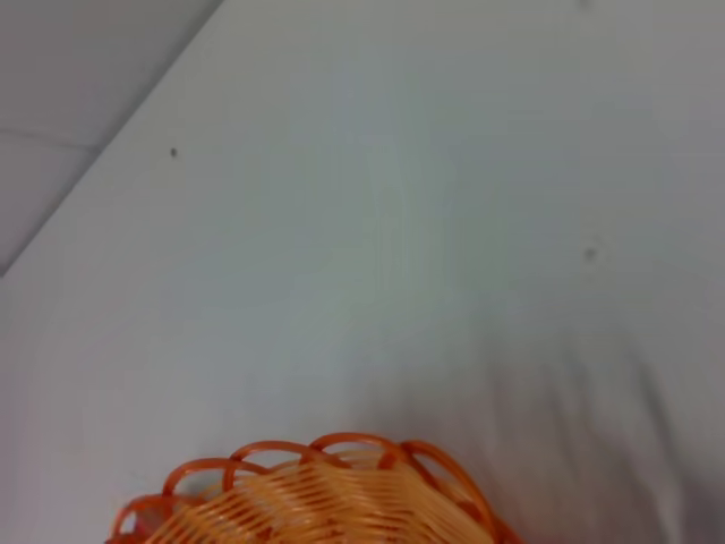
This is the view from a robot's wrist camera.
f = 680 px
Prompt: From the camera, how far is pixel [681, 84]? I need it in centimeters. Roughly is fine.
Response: about 20 centimeters

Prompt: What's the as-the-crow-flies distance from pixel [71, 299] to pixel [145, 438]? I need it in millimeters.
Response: about 172 millimeters

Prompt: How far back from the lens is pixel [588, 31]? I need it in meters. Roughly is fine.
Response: about 0.22 meters

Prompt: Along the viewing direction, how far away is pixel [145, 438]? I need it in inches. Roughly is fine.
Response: about 17 inches

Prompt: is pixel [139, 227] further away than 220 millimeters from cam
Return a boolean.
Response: true

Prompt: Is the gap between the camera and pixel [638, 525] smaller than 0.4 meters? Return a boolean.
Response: true

